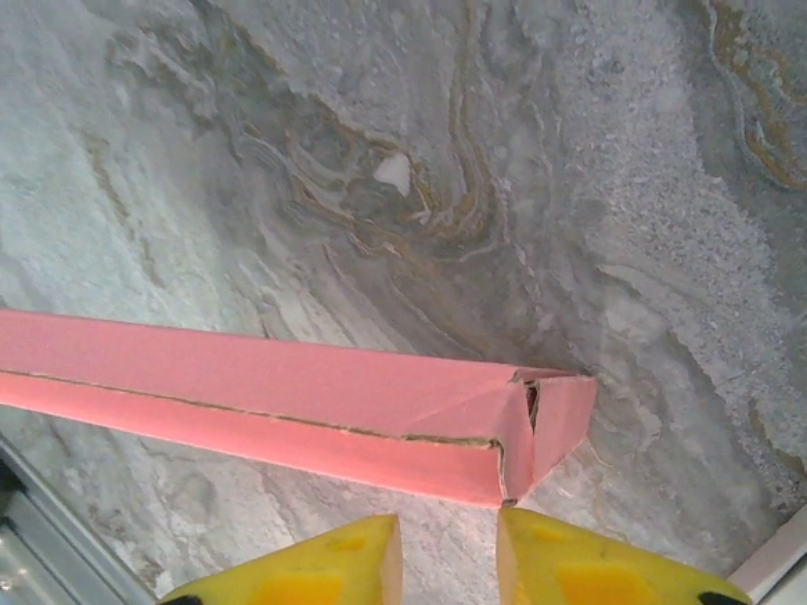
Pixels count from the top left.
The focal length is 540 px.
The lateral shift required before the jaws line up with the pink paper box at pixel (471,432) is 0.4 centimetres right.
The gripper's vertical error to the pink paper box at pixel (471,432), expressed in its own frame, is 1.3 centimetres up.
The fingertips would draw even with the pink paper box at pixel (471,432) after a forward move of 1.2 centimetres.
